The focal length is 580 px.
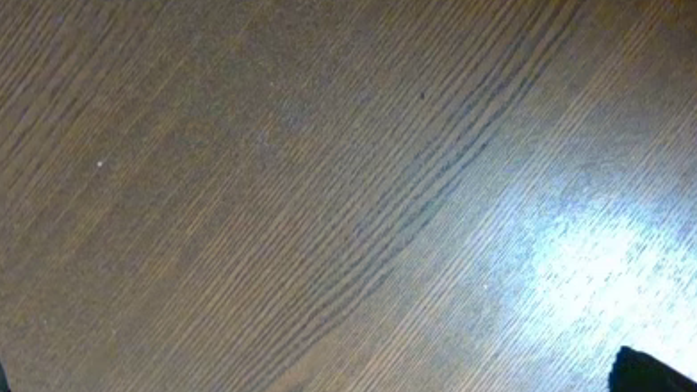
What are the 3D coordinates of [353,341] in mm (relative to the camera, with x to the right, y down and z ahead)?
(2, 75, 303)

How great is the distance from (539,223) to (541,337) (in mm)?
62

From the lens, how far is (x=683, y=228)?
1.104 feet

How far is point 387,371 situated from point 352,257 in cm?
6.4

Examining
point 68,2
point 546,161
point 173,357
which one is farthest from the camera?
point 546,161

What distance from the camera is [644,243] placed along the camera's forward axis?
0.332 metres

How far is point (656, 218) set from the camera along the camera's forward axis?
332 millimetres

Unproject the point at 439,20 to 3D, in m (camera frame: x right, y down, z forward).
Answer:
(0.045, -0.088, 0.293)

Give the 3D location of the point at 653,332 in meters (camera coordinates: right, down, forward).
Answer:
(0.167, 0.075, 0.340)

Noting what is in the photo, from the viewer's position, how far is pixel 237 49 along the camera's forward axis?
27.3 cm

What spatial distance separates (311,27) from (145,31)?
0.261 feet

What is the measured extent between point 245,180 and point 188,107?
4.5 cm

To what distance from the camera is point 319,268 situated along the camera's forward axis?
294mm

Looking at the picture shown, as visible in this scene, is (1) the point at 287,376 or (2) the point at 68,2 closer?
(2) the point at 68,2

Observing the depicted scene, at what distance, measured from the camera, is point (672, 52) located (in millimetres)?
323

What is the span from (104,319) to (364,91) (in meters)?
0.171

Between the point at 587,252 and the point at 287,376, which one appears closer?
the point at 287,376

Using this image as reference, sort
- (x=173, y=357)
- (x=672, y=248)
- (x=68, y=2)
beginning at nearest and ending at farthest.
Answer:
(x=68, y=2)
(x=173, y=357)
(x=672, y=248)

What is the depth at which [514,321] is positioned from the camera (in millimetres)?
321

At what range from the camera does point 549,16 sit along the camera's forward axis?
30.6 centimetres

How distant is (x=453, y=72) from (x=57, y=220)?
20.8 cm

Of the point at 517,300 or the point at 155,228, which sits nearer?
the point at 155,228

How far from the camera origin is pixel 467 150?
304 millimetres
